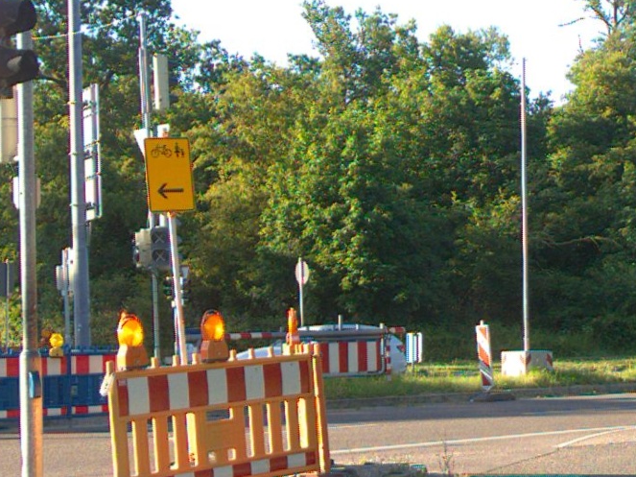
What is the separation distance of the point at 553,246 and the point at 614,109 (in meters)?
7.56

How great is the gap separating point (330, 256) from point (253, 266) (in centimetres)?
517

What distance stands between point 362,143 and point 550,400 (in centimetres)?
3161

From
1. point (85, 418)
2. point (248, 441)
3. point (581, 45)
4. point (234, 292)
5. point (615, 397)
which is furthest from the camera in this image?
point (581, 45)

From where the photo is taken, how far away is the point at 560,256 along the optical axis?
71.3 meters

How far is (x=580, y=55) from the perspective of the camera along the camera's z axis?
69.3 meters

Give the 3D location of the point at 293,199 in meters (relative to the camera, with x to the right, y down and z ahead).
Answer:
(-0.92, -1.39, 57.94)

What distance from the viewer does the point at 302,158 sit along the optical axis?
188 feet

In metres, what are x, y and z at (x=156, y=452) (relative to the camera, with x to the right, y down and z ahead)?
(-1.83, 2.33, 17.83)

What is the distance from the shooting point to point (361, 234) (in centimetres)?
5532

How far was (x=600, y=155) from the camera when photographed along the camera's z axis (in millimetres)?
64900

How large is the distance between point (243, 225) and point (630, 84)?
1867cm

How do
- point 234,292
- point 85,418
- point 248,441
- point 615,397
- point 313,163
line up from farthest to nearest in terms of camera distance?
1. point 234,292
2. point 313,163
3. point 615,397
4. point 85,418
5. point 248,441

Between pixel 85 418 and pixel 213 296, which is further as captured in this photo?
pixel 213 296

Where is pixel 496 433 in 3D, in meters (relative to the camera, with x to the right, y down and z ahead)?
(2.23, 2.31, 19.17)

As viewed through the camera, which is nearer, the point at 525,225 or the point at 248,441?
the point at 248,441

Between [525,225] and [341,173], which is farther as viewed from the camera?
[525,225]

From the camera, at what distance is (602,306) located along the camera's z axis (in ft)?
197

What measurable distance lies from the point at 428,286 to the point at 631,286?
8047 mm

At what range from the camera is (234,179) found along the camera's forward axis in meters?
61.7

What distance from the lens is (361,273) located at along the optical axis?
5512 centimetres

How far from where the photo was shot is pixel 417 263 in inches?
2241

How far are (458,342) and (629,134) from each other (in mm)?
15726
